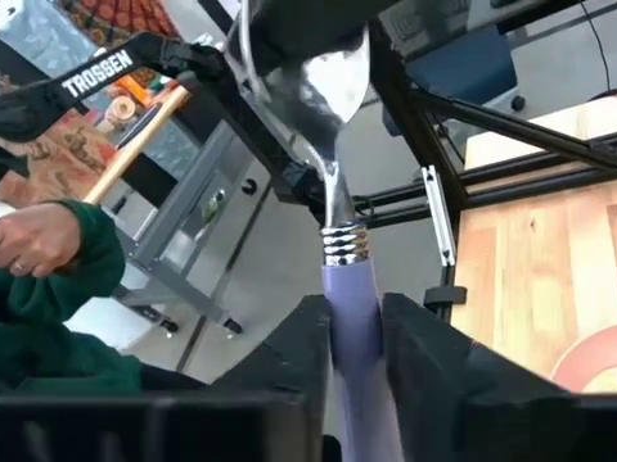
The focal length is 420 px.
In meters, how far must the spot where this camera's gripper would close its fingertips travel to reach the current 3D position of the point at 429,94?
0.496

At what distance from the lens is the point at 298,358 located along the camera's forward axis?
68mm

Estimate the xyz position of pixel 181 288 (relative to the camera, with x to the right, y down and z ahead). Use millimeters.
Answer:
(-554, 252, 1838)

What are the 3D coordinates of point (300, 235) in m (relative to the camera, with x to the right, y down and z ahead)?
(-0.046, 0.027, 2.430)

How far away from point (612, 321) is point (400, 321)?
18.90 inches

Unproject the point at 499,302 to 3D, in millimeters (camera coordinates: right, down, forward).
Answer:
(251, 94, 536)

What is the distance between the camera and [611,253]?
0.490 m

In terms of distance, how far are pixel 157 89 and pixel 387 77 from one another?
182.8 centimetres

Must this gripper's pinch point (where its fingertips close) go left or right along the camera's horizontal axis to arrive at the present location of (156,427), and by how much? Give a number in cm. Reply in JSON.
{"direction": "left", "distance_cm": 2.7}

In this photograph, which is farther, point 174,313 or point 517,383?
point 174,313

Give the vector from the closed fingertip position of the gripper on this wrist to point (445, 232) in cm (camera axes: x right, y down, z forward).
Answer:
(19.4, -1.6, 51.5)

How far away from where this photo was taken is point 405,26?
1843mm

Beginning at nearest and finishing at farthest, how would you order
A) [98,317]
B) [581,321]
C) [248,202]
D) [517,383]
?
[517,383] < [581,321] < [98,317] < [248,202]

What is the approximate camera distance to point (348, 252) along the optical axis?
103 millimetres

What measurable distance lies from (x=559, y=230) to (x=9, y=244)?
2.143ft

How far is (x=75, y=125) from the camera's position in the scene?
1.602 m

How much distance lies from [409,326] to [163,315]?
239.3cm

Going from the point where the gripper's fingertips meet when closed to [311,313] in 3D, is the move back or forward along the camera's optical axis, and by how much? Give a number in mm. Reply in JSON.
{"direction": "back", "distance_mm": 19}

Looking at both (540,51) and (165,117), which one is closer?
(165,117)

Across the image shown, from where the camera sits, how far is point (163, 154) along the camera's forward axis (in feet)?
8.389

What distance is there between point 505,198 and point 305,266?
1.630 m

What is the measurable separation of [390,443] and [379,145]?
261.7cm

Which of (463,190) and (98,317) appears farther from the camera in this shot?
(98,317)

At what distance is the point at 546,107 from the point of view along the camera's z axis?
6.203 ft

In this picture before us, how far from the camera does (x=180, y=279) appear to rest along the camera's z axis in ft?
6.038

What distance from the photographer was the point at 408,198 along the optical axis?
0.751 m

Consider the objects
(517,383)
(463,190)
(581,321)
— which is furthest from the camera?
(463,190)
